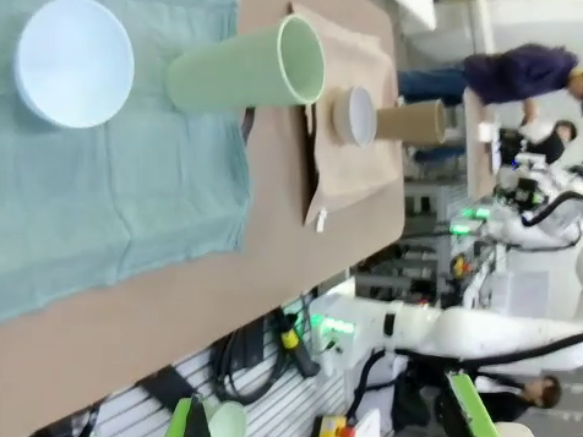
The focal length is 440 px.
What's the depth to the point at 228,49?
390 mm.
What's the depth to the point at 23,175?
332 mm.
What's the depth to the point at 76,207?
375 mm.
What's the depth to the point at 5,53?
297 mm.
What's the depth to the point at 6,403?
325 mm.
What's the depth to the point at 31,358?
348 mm.
